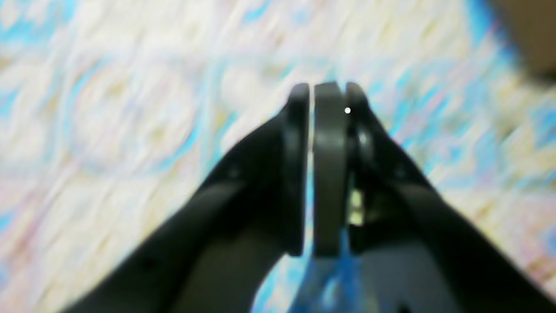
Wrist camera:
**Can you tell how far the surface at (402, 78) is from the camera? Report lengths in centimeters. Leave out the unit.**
24.7

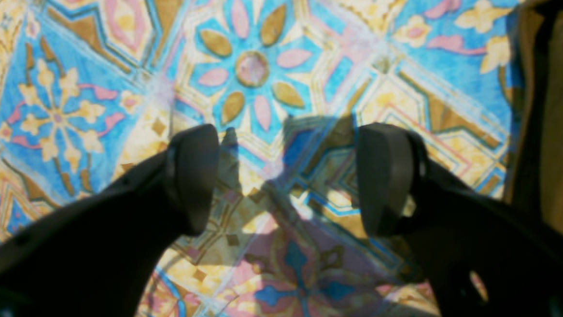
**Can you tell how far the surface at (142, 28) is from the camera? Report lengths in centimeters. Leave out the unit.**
13.6

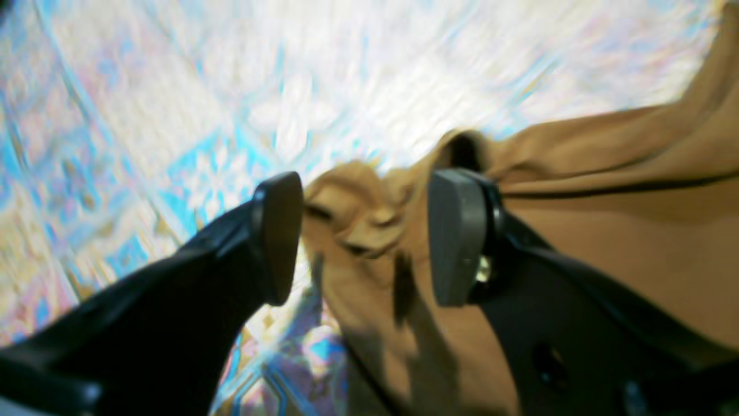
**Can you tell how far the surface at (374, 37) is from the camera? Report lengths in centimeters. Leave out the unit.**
30.6

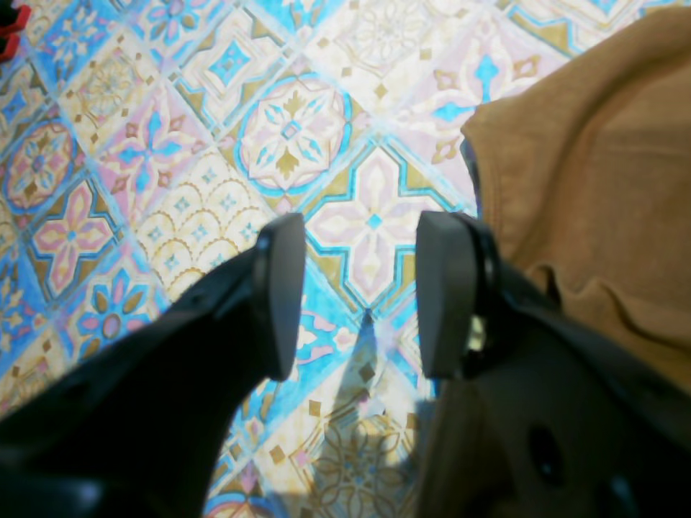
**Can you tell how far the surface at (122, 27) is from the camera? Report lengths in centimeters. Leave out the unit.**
36.0

